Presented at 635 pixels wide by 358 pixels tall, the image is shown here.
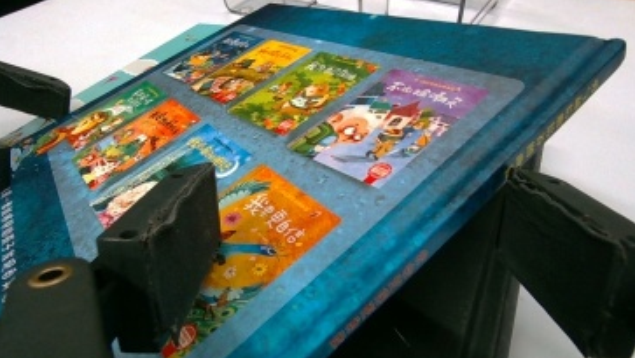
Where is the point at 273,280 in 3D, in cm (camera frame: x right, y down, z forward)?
(-0.9, 2.2, 8.3)

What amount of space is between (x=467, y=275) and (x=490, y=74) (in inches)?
2.84

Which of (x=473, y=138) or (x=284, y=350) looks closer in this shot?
(x=284, y=350)

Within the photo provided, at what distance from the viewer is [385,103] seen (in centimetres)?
14.3

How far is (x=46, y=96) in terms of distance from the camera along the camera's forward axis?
0.22 meters

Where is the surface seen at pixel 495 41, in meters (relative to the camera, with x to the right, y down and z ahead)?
(0.074, -0.057, 0.154)

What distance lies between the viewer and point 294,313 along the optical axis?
7.9 centimetres

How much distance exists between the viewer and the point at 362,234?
10.1 centimetres

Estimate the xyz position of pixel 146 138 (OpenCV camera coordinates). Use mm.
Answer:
(-76, -18, 171)

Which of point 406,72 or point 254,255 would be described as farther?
point 406,72

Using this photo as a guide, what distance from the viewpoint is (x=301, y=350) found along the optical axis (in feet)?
0.27

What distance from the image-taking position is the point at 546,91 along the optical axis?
12.3 cm

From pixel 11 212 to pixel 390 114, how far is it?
0.16 m

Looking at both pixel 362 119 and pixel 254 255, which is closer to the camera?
pixel 254 255

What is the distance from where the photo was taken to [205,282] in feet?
0.29

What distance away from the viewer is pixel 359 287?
9.0 centimetres

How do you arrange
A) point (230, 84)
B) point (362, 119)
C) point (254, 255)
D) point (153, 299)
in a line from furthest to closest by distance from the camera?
point (230, 84)
point (362, 119)
point (254, 255)
point (153, 299)

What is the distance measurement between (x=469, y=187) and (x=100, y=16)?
45.6 cm

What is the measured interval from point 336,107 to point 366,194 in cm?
5.2

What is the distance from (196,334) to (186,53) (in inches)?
7.93

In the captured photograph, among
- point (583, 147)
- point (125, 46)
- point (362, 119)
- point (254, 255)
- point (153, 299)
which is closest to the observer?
point (153, 299)

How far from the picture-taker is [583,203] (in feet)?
0.24
